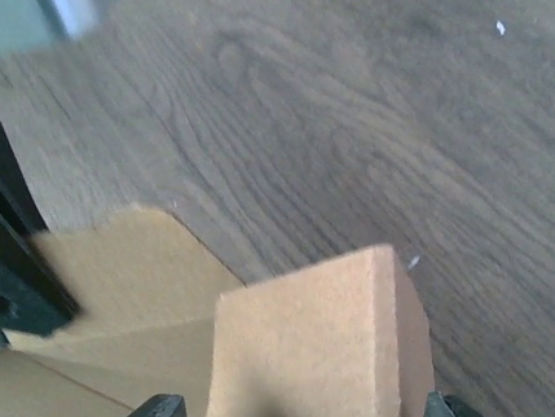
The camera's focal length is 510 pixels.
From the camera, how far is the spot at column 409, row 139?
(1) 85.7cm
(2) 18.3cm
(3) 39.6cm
(3)

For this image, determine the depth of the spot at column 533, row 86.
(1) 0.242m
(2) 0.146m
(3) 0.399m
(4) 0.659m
(3)

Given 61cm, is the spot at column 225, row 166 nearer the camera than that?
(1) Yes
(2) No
(1)

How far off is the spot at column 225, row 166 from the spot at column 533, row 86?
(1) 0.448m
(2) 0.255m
(2)

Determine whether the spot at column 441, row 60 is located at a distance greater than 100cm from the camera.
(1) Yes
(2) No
(2)

